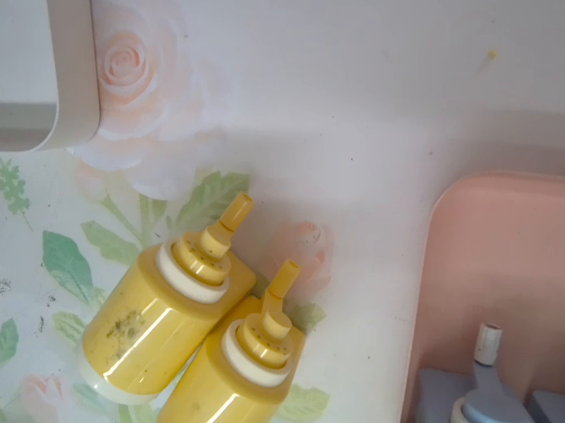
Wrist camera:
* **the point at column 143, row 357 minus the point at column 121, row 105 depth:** -7.8 centimetres
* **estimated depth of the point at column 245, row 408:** 15.8 centimetres
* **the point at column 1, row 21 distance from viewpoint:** 25.7 centimetres
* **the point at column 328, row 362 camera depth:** 23.1 centimetres
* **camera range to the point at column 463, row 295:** 20.7 centimetres
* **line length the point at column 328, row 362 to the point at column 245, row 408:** 8.7 centimetres
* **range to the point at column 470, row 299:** 20.6 centimetres
